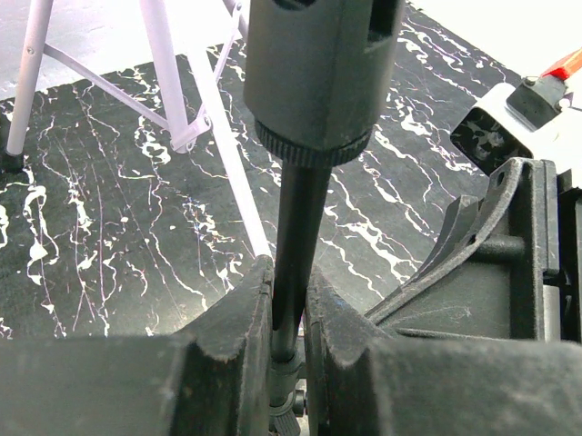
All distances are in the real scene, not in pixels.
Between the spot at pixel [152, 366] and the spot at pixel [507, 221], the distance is 16.8 centimeters.
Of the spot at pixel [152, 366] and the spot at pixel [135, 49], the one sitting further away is the spot at pixel [135, 49].
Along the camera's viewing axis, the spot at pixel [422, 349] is 3.2 centimeters out.
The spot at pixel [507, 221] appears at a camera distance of 16.5 centimeters.
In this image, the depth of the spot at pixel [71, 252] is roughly 36.2 centimeters.
